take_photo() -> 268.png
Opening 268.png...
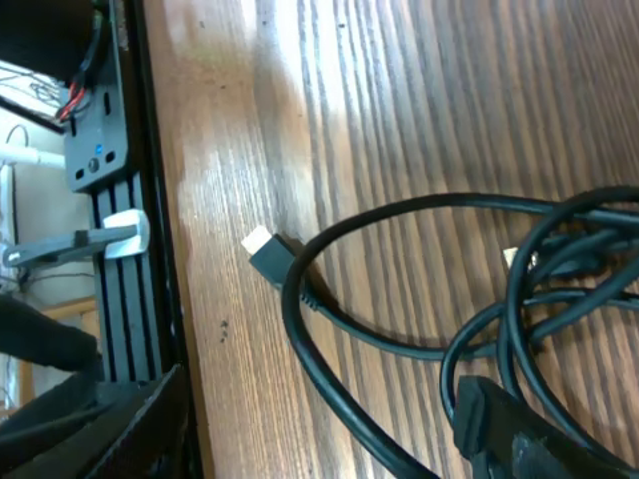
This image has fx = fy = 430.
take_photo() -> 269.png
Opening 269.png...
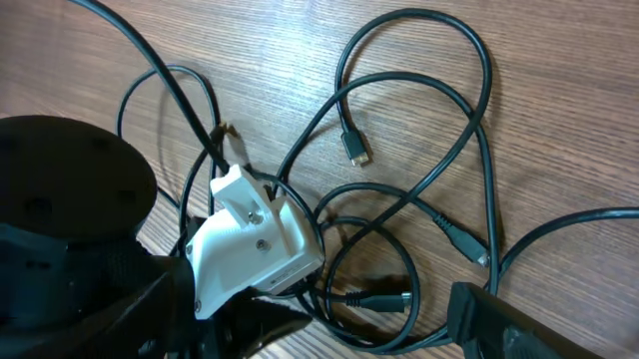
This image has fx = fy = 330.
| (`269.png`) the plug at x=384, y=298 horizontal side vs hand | right |
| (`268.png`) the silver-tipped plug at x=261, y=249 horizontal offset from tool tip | left: 1.3 inches |
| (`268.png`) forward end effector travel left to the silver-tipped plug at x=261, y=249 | 5.0 inches |
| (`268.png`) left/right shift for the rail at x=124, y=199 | left: 5.0 inches |
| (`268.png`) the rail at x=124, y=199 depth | 10.6 inches |
